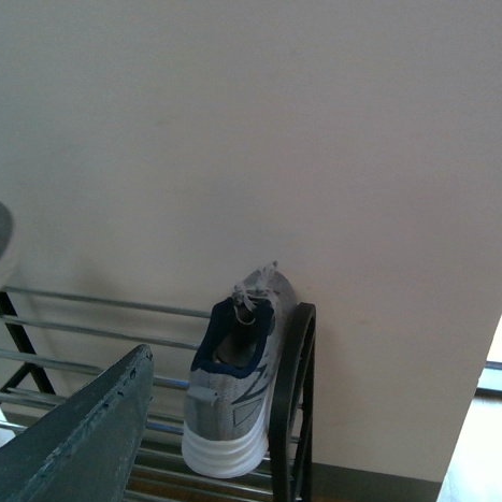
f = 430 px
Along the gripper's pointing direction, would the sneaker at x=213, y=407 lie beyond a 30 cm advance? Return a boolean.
false
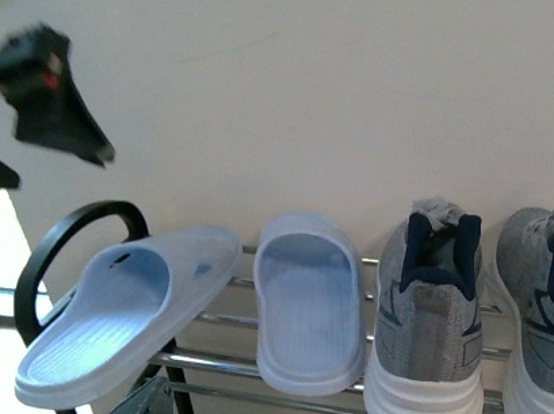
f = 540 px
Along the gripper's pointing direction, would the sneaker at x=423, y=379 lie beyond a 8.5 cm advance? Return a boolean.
true
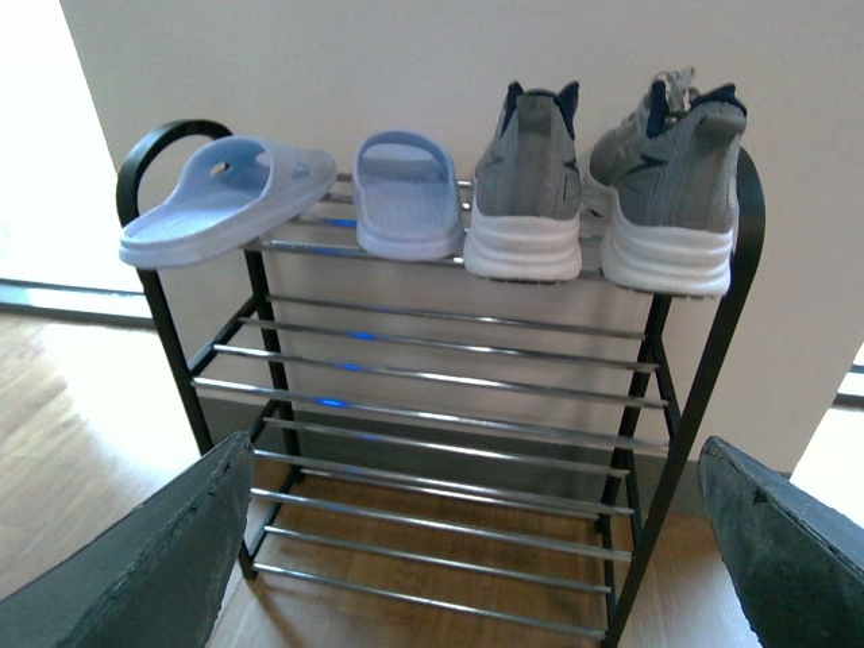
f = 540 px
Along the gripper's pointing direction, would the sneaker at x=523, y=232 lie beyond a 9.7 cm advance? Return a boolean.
true
